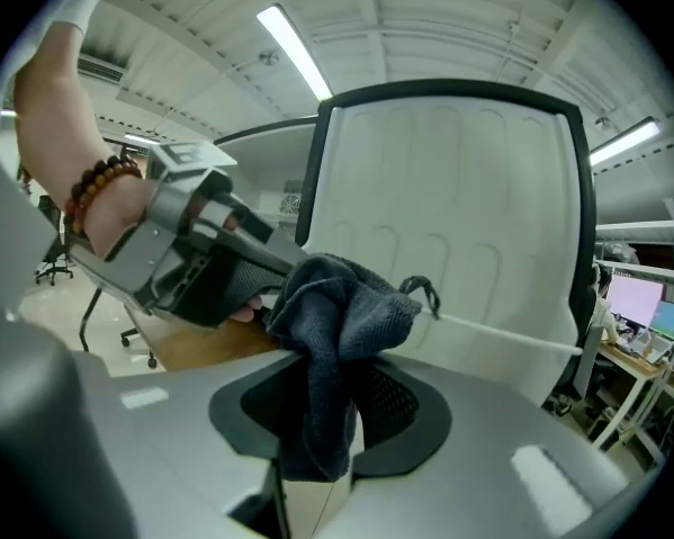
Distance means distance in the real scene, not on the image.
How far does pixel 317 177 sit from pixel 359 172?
65 millimetres

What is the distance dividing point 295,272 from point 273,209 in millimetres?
561

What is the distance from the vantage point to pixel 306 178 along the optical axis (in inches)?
9.96

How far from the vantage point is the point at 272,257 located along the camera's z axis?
129 millimetres

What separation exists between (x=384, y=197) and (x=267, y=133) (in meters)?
0.35

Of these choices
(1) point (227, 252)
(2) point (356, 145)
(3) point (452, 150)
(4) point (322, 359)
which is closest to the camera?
(4) point (322, 359)

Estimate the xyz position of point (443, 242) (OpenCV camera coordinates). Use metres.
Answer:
(0.122, -0.030, 0.175)

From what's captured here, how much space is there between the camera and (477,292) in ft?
0.52

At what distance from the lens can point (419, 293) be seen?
0.19 metres

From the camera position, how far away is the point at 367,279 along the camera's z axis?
0.321 feet

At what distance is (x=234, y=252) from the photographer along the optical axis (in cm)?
11.9

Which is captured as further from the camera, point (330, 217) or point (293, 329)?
point (330, 217)

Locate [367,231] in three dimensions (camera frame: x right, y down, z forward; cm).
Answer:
(4.1, -5.1, 22.2)

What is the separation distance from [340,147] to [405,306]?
0.826 ft

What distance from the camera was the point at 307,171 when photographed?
0.826 ft

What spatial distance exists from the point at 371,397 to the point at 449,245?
17.2cm

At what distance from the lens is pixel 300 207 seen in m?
0.26

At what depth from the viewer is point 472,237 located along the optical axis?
0.519ft

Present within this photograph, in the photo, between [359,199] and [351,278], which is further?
[359,199]

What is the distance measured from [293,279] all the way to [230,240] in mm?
60

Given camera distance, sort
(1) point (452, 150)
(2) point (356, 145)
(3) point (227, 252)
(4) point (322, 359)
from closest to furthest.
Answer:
(4) point (322, 359) < (3) point (227, 252) < (1) point (452, 150) < (2) point (356, 145)

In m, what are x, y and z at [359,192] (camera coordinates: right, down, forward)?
(0.032, -0.106, 0.223)

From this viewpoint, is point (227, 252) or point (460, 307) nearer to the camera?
point (227, 252)
